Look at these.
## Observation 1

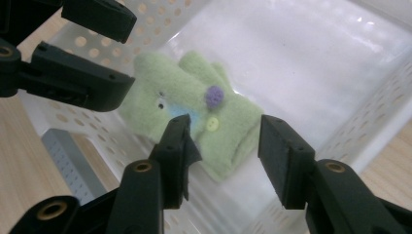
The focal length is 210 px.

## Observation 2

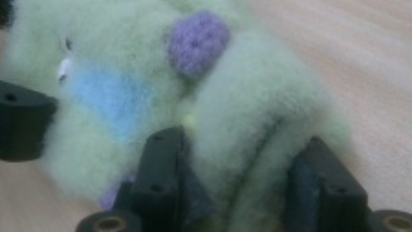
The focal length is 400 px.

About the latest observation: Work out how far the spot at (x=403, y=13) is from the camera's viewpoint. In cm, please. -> 12.5cm
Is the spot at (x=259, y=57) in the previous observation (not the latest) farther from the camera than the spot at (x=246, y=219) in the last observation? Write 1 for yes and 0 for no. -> 1
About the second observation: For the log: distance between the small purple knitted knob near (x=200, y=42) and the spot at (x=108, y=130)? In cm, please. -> 3.0cm
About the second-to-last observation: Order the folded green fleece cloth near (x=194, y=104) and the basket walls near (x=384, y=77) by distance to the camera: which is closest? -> the folded green fleece cloth
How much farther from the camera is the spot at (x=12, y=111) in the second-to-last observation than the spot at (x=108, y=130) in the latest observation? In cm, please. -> 17.0cm
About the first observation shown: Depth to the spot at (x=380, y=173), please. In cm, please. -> 16.3cm
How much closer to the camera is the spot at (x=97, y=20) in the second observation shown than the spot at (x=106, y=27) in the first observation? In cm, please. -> 5.0cm
